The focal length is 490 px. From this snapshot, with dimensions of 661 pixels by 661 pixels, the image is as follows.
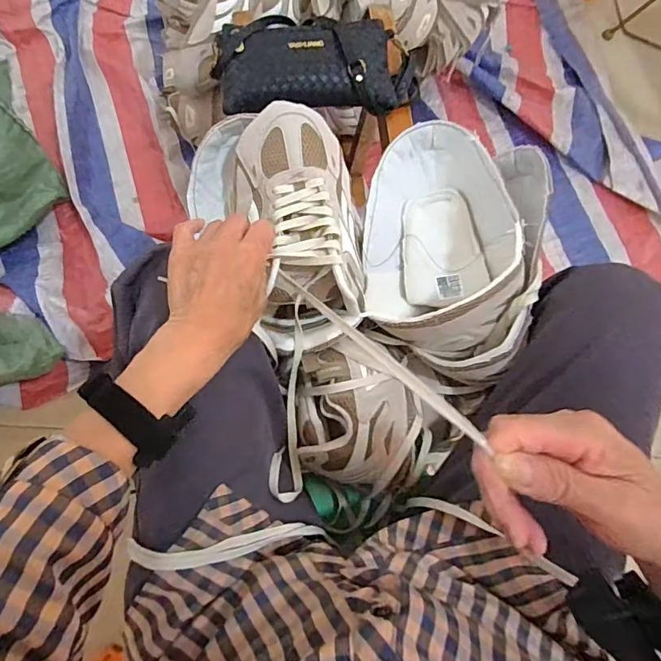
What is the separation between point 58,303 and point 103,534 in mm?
550

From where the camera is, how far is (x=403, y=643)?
29.0cm

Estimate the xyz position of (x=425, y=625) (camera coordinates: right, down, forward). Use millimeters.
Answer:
(52, 169, 309)

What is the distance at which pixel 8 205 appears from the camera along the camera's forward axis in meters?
0.742

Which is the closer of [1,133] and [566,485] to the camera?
[566,485]

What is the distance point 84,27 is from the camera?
929mm

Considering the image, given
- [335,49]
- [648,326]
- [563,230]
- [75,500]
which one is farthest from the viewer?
[563,230]

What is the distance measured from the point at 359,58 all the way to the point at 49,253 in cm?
60.0

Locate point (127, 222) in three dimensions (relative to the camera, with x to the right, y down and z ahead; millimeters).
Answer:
(-384, -204, 865)

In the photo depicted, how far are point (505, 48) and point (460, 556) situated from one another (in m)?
1.070

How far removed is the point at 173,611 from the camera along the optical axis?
378mm

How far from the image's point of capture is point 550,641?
397mm

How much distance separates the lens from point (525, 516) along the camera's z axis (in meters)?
0.276

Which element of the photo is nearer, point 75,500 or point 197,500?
point 75,500

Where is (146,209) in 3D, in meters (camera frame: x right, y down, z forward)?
(-0.353, -0.231, 0.876)

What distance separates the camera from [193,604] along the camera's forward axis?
378 millimetres

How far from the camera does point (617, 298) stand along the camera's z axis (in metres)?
0.441

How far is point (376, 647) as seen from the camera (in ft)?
0.955

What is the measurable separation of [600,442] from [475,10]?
31.09 inches

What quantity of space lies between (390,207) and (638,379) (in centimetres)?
27.3

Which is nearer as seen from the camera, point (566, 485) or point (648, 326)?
point (566, 485)

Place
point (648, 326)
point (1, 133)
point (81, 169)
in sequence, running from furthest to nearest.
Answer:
point (81, 169) > point (1, 133) > point (648, 326)

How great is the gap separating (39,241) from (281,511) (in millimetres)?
689
